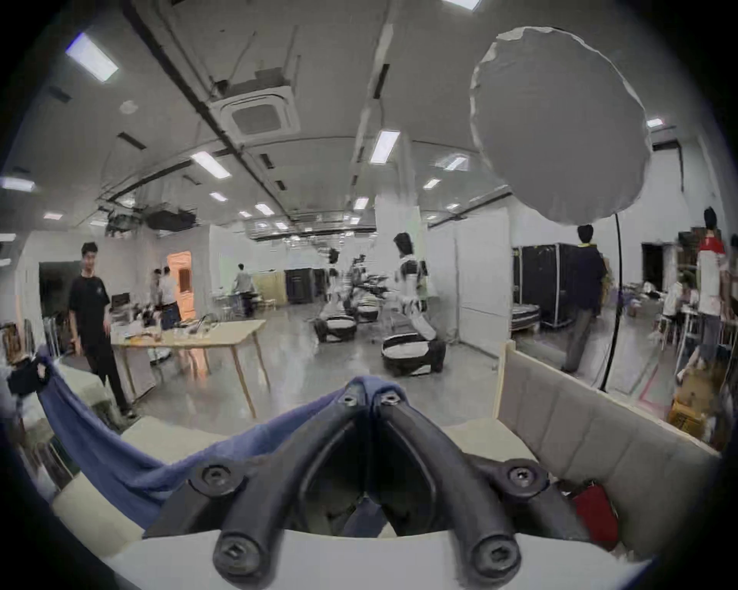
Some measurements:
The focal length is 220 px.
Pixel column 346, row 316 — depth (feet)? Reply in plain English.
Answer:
From where the picture was taken, pixel column 346, row 316 is about 13 ft away.
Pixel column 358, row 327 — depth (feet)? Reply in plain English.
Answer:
From where the picture was taken, pixel column 358, row 327 is about 15 ft away.
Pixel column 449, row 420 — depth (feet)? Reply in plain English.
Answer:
From where the picture was taken, pixel column 449, row 420 is about 5 ft away.
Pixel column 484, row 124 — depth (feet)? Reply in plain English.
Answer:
From where the picture was taken, pixel column 484, row 124 is about 2 ft away.
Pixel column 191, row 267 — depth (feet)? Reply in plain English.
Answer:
From where the picture was taken, pixel column 191, row 267 is about 18 ft away.
